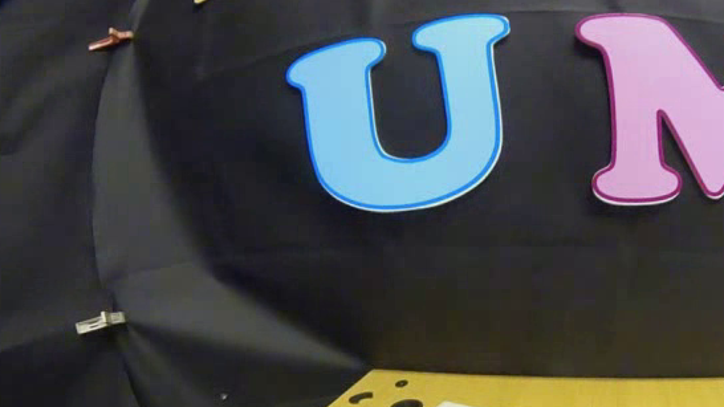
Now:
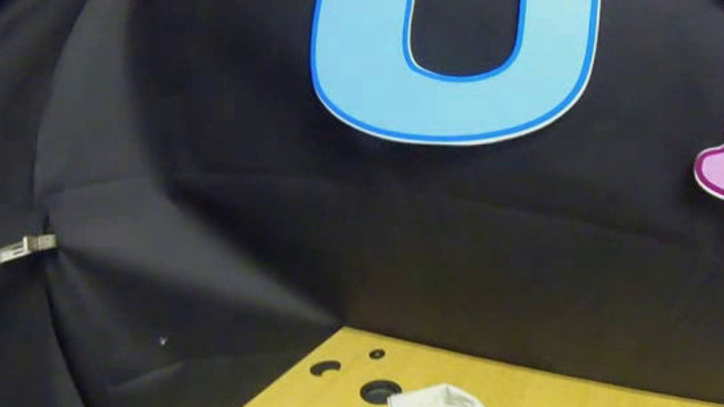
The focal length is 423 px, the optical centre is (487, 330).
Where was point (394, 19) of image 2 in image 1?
[363, 119]
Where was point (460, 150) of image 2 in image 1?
[429, 211]
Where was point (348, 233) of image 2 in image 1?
[361, 287]
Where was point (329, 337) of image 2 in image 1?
[362, 377]
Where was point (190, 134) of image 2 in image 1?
[224, 224]
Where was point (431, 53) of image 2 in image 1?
[393, 142]
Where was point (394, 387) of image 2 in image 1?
[417, 404]
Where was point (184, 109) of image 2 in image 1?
[216, 204]
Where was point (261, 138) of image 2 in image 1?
[283, 222]
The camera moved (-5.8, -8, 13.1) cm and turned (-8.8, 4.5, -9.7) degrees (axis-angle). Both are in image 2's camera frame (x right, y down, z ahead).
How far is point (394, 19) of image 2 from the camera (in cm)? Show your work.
Same point in image 1: (363, 119)
Lens distortion: too large to triangulate
Depth by eye ≈ 29.0 cm
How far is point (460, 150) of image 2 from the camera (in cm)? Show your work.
Same point in image 1: (429, 211)
Lens distortion: too large to triangulate
Depth by eye ≈ 37.4 cm
